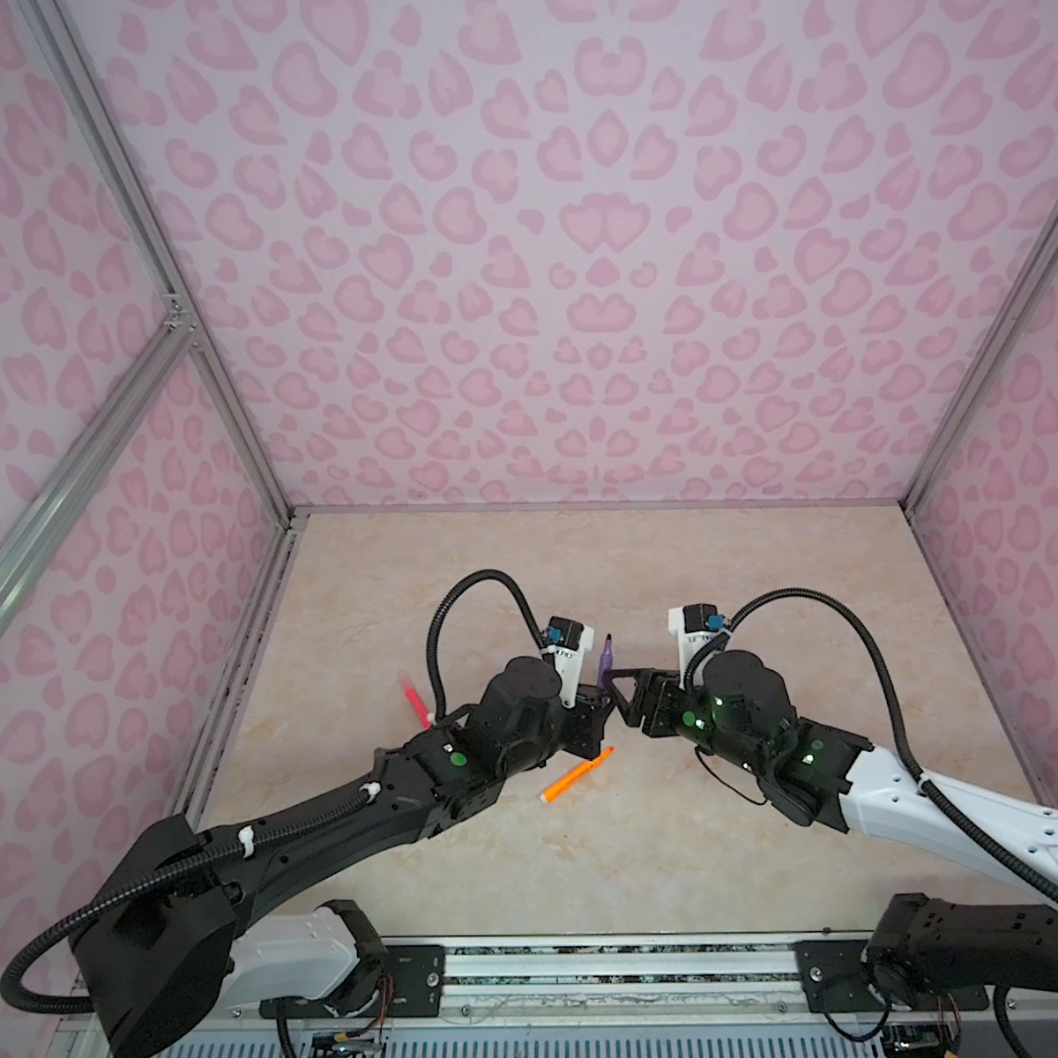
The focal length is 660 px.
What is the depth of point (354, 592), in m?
1.116
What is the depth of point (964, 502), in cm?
113.0
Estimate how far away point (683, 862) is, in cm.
83.6
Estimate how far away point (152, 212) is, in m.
0.849
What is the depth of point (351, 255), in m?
0.912
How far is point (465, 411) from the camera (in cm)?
111.4
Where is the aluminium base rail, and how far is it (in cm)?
(487, 980), 76.1 cm
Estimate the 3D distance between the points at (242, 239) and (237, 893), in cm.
82.9
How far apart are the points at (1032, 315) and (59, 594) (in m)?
1.315
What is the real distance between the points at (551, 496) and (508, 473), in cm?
9.8
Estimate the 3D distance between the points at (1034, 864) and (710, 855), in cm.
44.1
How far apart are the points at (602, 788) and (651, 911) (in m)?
0.159
